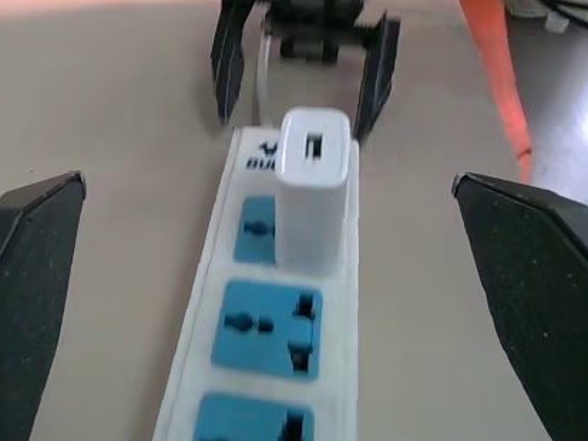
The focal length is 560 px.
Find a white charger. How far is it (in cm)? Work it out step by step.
Location: (315, 142)
Endpoints: (304, 272), (317, 109)
Span in the image = √((317 − 304)² + (272 − 109)²) = 164 px
Physical span ≈ 5.8 cm
Depth = focal length × physical span / span in the image = 560 × 5.8 / 164 = 19.8 cm
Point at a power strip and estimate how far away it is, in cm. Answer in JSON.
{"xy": [219, 433], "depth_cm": 16.5}
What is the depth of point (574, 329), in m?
0.070
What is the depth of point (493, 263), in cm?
8.9
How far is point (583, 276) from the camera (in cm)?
6.8
